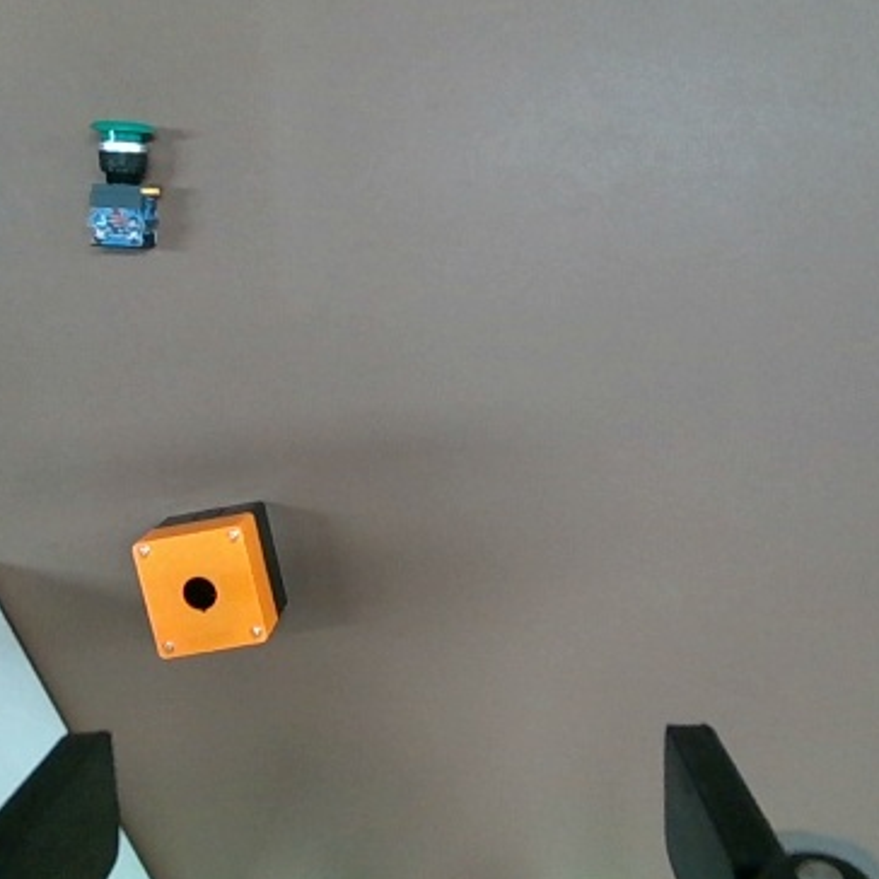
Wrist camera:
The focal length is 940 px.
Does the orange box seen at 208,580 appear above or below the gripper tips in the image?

above

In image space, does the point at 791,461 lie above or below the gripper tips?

above

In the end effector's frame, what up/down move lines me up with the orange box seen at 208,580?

0.098 m down

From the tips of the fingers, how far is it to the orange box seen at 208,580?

0.446 m

